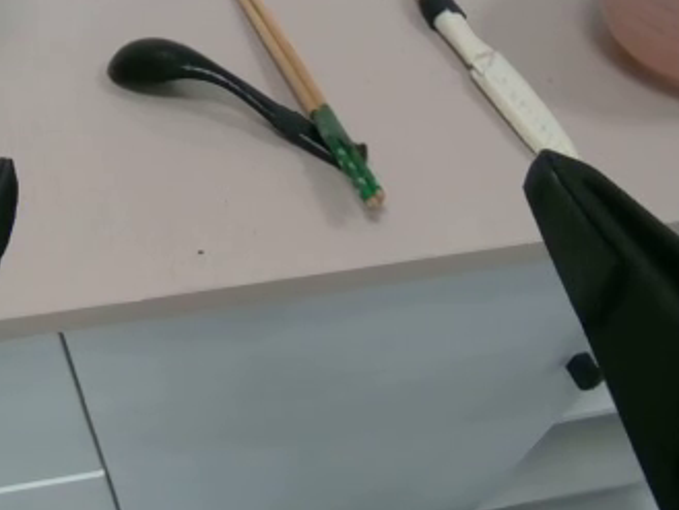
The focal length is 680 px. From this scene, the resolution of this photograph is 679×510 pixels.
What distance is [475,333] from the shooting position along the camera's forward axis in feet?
1.408

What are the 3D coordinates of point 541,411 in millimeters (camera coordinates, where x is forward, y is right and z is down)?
(602, 164, 130)

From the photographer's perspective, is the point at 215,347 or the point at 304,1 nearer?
the point at 215,347

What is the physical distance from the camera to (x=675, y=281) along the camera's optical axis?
10.2 centimetres

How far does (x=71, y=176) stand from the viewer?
1.083 feet

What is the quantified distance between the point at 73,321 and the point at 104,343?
38 mm

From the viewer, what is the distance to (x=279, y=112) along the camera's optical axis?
1.173 feet

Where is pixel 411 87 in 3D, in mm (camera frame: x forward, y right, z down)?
(413, 41, -101)

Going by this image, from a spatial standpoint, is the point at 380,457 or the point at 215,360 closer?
the point at 215,360

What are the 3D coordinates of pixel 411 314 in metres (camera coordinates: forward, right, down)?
(0.384, 0.037, 0.033)

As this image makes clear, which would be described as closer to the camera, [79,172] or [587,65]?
[79,172]

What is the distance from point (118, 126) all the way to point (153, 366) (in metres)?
0.133

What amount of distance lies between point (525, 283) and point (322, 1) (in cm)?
23.5

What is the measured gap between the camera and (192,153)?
352 millimetres

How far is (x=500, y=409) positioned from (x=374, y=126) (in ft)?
0.937

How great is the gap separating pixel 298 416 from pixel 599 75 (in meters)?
0.292

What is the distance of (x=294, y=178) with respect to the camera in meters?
0.351

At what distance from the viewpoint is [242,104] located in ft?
1.253

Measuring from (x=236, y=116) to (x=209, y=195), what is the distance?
2.48 inches

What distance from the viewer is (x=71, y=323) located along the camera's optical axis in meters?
0.284

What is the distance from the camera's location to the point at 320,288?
319mm
